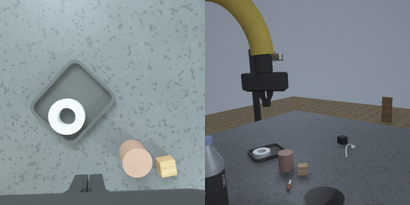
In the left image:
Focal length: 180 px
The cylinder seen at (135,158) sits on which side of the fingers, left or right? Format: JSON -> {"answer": "right"}
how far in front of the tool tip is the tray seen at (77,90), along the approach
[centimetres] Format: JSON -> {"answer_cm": 19.5}
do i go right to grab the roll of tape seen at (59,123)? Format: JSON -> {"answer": false}
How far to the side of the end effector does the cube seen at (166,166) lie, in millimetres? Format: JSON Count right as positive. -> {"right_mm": 127}
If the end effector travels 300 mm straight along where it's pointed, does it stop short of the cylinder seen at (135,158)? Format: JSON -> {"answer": false}
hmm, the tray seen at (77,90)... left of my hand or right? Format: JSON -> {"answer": "left"}
